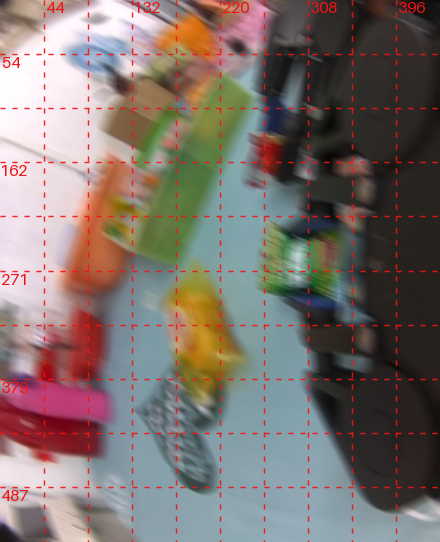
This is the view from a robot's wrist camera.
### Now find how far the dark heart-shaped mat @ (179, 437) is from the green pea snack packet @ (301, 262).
22cm

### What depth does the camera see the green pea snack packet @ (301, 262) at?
13cm

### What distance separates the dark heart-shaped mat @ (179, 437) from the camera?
21cm

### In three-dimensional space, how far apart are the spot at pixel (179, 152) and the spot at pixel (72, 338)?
48cm

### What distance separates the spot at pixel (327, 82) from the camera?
10cm

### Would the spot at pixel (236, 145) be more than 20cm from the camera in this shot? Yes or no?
Yes

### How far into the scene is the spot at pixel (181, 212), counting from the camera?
29cm

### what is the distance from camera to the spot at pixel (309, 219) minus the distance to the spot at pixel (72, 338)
-37cm

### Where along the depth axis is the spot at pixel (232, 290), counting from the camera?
23cm

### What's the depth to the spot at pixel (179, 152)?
27cm

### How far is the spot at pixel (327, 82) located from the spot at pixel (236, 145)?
22cm

